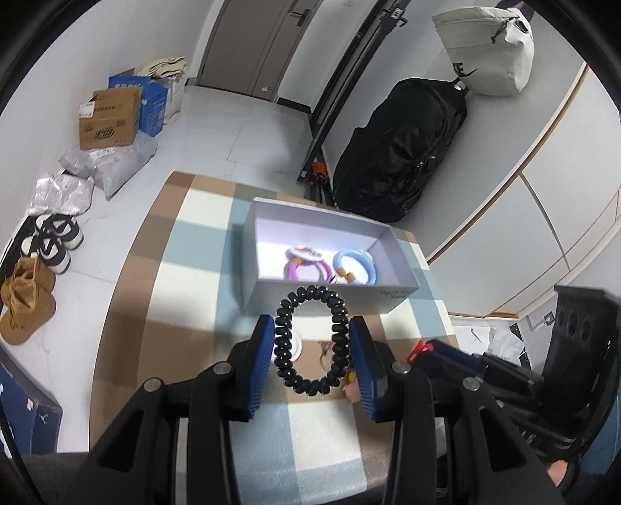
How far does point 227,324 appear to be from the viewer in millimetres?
203

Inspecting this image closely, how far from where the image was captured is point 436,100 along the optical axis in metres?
0.382

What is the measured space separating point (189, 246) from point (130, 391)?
0.521ft

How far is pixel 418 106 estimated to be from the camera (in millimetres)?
410

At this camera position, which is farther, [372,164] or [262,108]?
[262,108]

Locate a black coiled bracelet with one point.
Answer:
(311, 340)

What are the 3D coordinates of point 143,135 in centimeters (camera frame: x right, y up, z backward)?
(-77.2, 59.9, -78.5)

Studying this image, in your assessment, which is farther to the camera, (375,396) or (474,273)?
(474,273)

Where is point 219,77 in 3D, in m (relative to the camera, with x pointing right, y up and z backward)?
(-0.897, 1.848, -1.688)

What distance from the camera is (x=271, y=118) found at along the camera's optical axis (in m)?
1.687

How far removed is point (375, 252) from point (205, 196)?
0.243 meters

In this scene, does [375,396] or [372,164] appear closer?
[375,396]

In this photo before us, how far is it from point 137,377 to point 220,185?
0.268m

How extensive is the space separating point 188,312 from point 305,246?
162 mm

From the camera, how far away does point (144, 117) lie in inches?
30.42

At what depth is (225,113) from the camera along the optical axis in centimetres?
144.9

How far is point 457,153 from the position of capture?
45.5 centimetres

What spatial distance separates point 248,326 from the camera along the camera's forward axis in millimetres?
211
